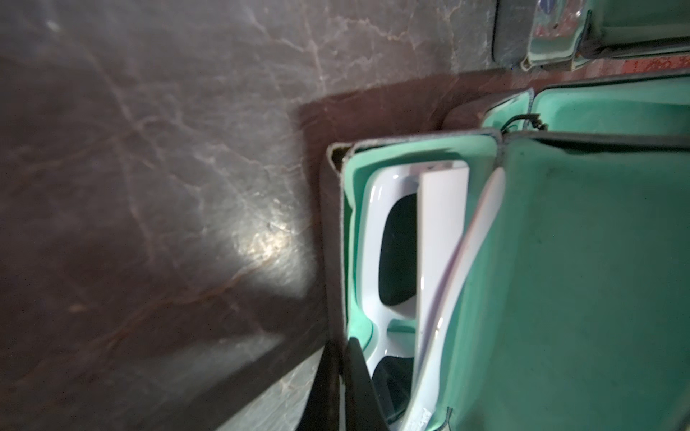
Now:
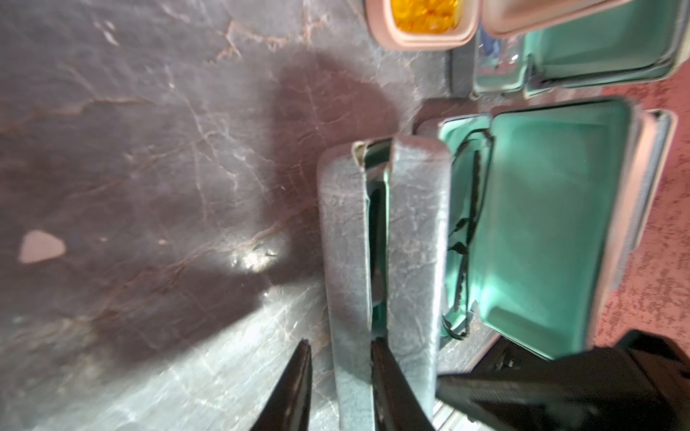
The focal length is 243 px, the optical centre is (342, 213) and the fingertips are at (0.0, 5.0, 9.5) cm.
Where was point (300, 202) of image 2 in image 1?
[302, 217]
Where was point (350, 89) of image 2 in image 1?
[373, 49]
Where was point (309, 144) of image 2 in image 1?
[314, 134]
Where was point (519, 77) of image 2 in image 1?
[572, 42]
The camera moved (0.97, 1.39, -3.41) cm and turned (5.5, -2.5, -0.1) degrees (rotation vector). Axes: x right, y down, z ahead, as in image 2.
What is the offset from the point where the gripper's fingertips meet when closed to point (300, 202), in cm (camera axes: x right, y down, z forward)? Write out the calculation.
Same point in image 1: (302, 217)
Lens distortion: small
With the camera's turn undone = (302, 217) rotated by (-5.5, 2.5, 0.1) degrees = (313, 240)
Shift in y = 240 - 202 = 38 px
Pixels from centre = 240 - 213 = 27 px
Depth = (focal length × move down - pixels from centre × move ahead) / shift = (243 × 1.39 - 27 × (-3.41)) / 38 = (337.77 - (-92.07)) / 38 = 429.84 / 38 = 11.3 cm
Right of the camera = (x - centre x) × depth / focal length = (300 - 342) × 11.3 / 243 = -2.0 cm
Down from the camera = (y - centre y) × depth / focal length = (202 - 213) × 11.3 / 243 = -0.5 cm
From the fingertips = (right, down, depth) - fingertips = (-2.0, -0.5, 11.3) - (0.0, 5.0, 9.5) = (-2.0, -5.5, 1.8) cm
Between the fingers? no
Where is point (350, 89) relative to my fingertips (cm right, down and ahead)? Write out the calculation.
Same point in image 1: (373, 49)
Lens distortion: small
With the camera's turn undone = (373, 49) rotated by (-5.5, 2.5, 0.1) degrees = (382, 80)
Shift in x = 382 - 350 = 32 px
Pixels from centre = 382 - 342 = 40 px
Depth = (focal length × move right - pixels from centre × move ahead) / shift = (243 × 0.97 - 40 × (-3.41)) / 32 = (235.71 - (-136.4)) / 32 = 372.11 / 32 = 11.6 cm
Right of the camera ≈ 0.4 cm
Down from the camera ≈ -5.6 cm
From the fingertips = (right, down, depth) - fingertips = (0.4, -5.6, 11.6) - (0.0, 5.0, 9.5) = (0.4, -10.6, 2.1) cm
Between the fingers? no
